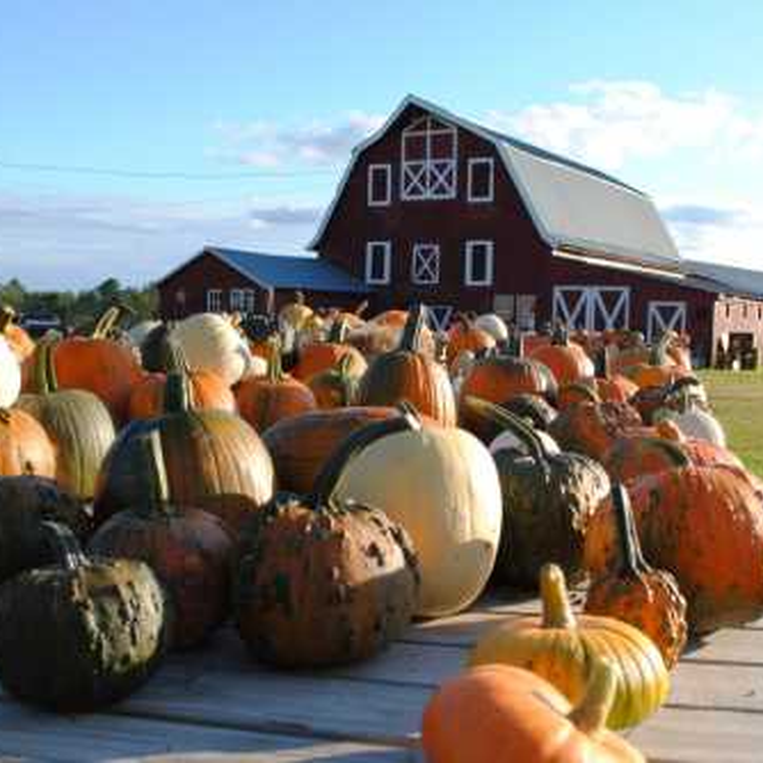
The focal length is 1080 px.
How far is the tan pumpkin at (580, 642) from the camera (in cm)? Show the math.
Endpoints: (503, 622), (637, 725)
Actual size ≈ 30.3 cm
Size in pixels = √((637 - 503)² + (725 - 622)²) = 169 px
Distance = focal length · actual size / size in pixels = 1080 · 30.3 / 169 = 193.6 cm
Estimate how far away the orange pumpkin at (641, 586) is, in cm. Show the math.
Endpoints: (609, 493), (688, 638)
Actual size ≈ 34.9 cm
Size in pixels = √((688 - 609)² + (638 - 493)²) = 165 px
Distance = focal length · actual size / size in pixels = 1080 · 34.9 / 165 = 228.4 cm
